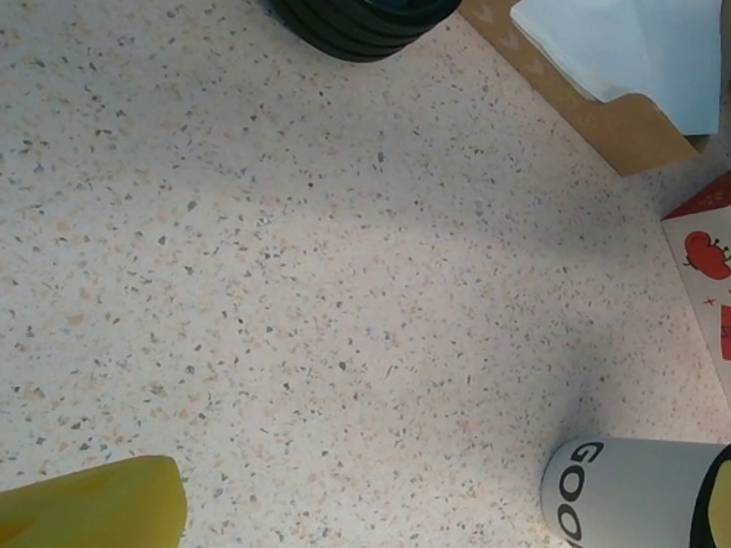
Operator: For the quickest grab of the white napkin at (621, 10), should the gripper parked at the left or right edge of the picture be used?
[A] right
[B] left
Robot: A
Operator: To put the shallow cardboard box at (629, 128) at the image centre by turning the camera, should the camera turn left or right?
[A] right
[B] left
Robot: A
